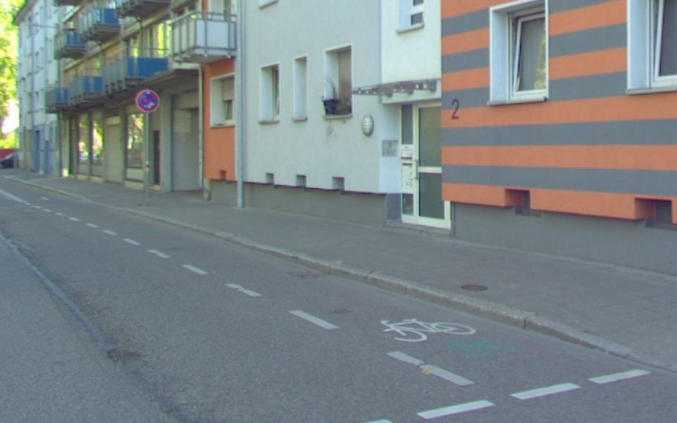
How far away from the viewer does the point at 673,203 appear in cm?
883

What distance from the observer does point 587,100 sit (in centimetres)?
954

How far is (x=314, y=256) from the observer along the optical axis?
39.9 ft

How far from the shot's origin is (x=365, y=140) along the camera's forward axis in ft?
49.1

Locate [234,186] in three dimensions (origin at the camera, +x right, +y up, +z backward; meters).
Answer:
(-2.69, 0.70, -22.27)

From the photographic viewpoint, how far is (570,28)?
973cm

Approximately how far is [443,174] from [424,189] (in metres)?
0.97

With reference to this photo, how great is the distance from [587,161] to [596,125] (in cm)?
47

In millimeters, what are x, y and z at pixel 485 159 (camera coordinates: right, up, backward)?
(2152, 723, -11509)

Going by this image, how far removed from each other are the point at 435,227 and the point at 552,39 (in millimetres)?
4543

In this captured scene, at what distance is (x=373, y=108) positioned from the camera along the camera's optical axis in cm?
1467

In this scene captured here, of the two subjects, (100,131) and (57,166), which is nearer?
(100,131)

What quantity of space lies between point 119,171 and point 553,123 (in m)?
28.5

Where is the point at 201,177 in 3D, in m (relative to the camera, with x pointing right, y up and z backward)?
(-3.85, 1.00, -24.11)

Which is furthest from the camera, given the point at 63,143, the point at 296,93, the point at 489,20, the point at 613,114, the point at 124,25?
the point at 63,143

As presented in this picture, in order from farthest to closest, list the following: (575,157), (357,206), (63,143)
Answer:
(63,143) > (357,206) > (575,157)

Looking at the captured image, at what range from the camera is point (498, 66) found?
11305mm

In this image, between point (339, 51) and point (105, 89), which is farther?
point (105, 89)

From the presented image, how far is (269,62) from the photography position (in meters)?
19.2

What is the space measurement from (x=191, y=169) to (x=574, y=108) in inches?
853

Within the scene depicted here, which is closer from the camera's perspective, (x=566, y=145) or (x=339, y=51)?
(x=566, y=145)

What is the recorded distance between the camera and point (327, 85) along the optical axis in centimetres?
1648

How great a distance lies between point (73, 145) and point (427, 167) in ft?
117
